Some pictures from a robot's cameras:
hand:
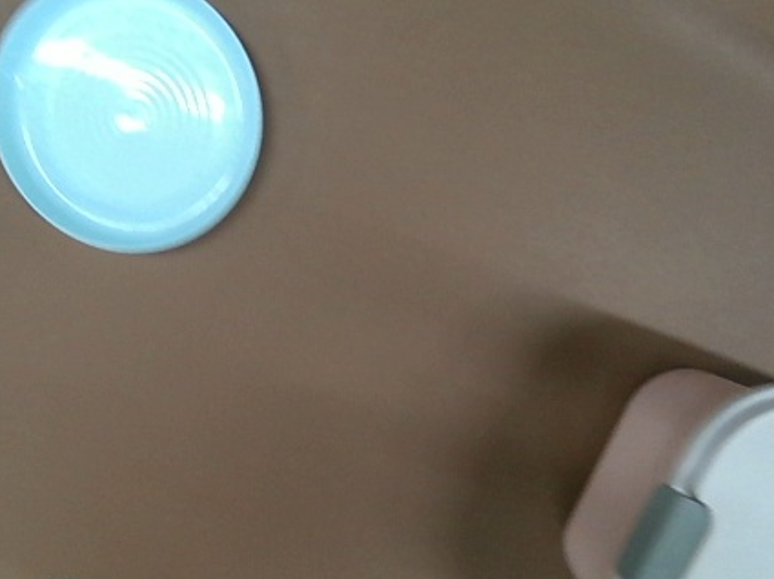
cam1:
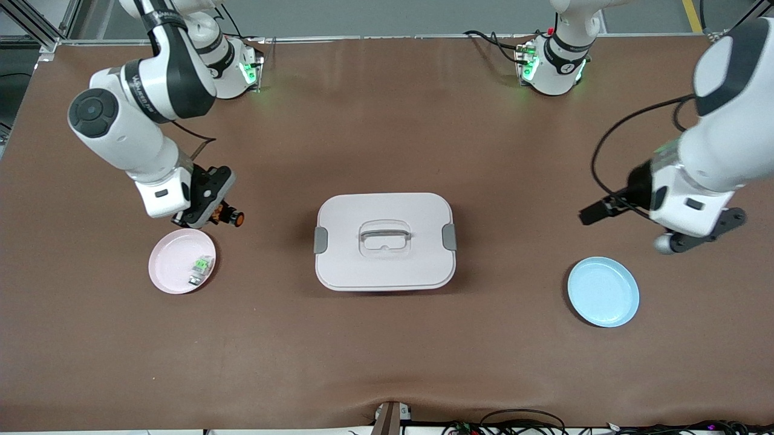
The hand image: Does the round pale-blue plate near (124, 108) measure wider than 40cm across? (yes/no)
no
